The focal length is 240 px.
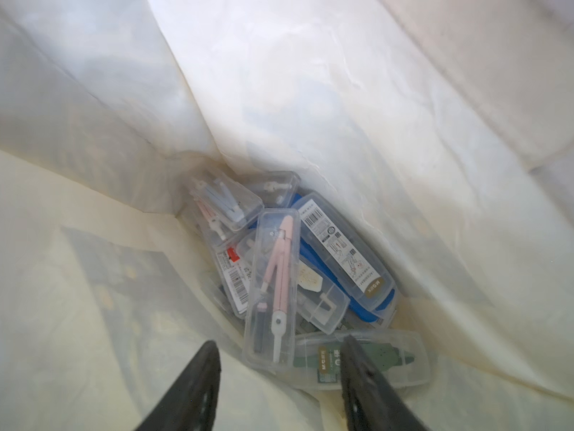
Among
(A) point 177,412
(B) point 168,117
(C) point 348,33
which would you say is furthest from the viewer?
(B) point 168,117

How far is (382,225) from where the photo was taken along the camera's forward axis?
20.4 cm

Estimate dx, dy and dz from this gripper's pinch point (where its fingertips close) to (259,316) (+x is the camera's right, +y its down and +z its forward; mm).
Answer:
(-22, 34, 120)

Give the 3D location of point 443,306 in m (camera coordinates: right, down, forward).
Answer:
(0.119, 0.065, 0.190)

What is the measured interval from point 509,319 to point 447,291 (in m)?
0.042

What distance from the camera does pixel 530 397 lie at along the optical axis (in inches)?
5.54

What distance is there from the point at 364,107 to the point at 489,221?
0.082m

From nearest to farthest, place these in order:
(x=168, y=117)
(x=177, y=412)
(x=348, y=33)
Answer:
(x=177, y=412) → (x=348, y=33) → (x=168, y=117)

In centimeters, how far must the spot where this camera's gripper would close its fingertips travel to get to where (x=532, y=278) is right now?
10.7

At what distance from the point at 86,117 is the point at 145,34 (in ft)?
0.264

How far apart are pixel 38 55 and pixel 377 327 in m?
0.329

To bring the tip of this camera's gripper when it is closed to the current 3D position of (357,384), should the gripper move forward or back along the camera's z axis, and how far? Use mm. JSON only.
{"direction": "back", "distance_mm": 21}

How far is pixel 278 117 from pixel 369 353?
0.218 metres

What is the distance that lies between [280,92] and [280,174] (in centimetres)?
10.4

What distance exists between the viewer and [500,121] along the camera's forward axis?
8.9 centimetres

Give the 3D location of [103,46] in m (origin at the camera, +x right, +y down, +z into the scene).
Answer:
(-0.122, -0.105, 0.154)

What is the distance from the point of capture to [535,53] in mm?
80

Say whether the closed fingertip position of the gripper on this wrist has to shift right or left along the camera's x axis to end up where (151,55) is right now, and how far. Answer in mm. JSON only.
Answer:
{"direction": "left", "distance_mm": 96}

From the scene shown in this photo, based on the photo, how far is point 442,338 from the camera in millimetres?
227

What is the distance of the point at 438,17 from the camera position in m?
0.092

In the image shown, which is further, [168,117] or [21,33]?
[168,117]

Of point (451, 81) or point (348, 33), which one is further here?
point (348, 33)

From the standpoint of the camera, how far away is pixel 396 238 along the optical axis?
196 mm

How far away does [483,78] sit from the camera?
0.293 ft

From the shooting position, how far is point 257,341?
20.7 centimetres

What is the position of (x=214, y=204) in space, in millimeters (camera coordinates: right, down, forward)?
(-92, -13, 299)

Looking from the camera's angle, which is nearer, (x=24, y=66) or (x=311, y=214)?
(x=24, y=66)
